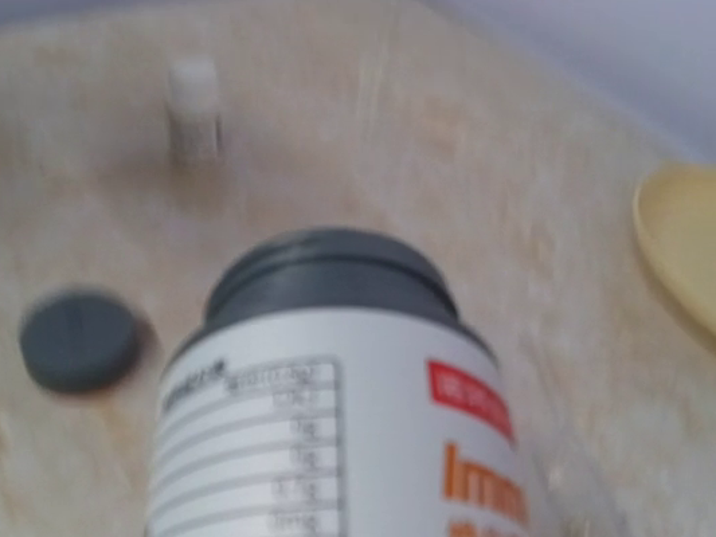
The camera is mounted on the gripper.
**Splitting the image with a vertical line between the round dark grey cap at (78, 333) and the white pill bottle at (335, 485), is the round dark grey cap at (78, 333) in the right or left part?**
Left

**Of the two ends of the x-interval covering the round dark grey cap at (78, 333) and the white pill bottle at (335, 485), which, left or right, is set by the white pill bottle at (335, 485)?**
Right

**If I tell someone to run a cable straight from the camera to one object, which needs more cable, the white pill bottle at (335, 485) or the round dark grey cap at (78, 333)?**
The round dark grey cap

